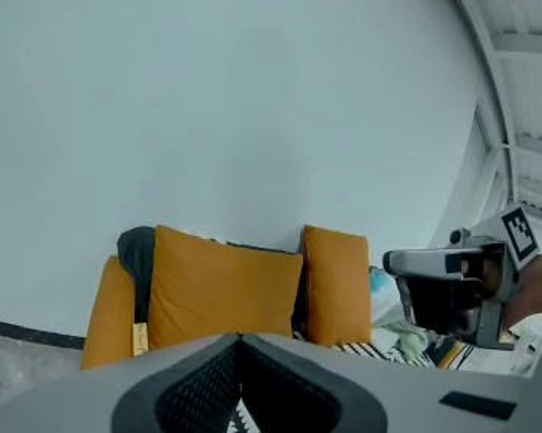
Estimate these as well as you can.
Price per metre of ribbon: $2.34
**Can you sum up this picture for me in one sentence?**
A wide-angle view from a gripper shows several mustard-orange cushions against a pale wall, with another handheld device at the right.

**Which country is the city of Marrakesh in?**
Morocco

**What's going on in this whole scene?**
The camera looks past dark gripper fingers at the bottom toward mustard-orange cushions and some dark fabric in front of a plain, pale wall. On the right, a hand seems to be holding a device with a black-and-white square marker, with striped and light-coloured fabrics behind it. White beams are visible at the upper right.

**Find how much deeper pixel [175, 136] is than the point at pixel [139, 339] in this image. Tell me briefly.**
Around 25.2 cm, I think.

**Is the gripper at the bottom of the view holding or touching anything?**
Nothing that I can see

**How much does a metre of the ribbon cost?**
$2.34

